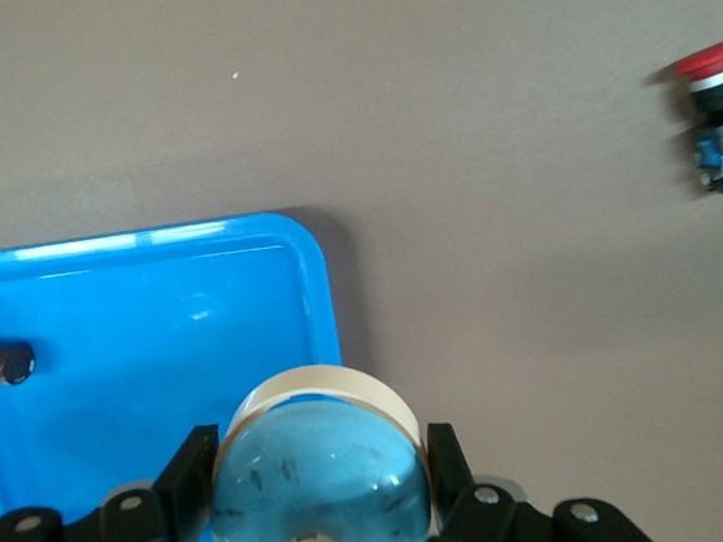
**When you look at this photo, can you tell me which of the two, the spot at (86, 479) or the spot at (563, 78), is positioned farther away from the camera that took it?**
the spot at (86, 479)

**The spot at (86, 479) is how far from the spot at (208, 400) (centimetres)?**
13.1 cm

**How long would a straight line from the spot at (159, 151) to the spot at (278, 48) be (centimetres)?**
10.4 cm

**Determine whether the spot at (159, 151) is positioned at a distance of less than 20 cm from the camera. Reply YES or NO.**
NO

**At what distance from the camera does the spot at (61, 377) appear (centimetres)?**
37.6 cm

**I'd like the distance from the camera to the spot at (208, 400). (Unit: centimetres)**
36.2 cm

**Checking: how far is the spot at (636, 477) from the spot at (563, 78) (centimetres)?**
26.2 cm

**How far away from the viewer does the spot at (636, 477) sit (centimetres)?**
33.6 cm

